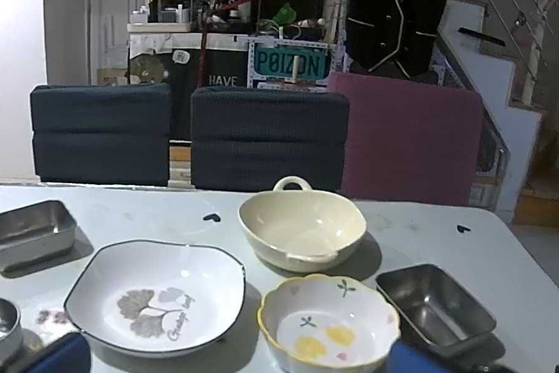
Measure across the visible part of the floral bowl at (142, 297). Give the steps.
True size ≈ 19.4 cm
Edge pixels: (71, 291), (240, 308)
Apparent size = sqrt((240 - 71)^2 + (308 - 291)^2) = 170 px
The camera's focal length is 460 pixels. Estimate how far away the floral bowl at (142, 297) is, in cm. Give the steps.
Depth = focal length * true size / apparent size = 460 * 19.4 / 170 = 52.5 cm
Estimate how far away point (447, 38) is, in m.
1.929
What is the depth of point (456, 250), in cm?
67.7
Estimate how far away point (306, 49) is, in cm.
205.6
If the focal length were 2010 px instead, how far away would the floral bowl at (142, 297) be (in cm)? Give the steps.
Depth = focal length * true size / apparent size = 2010 * 19.4 / 170 = 229.4 cm
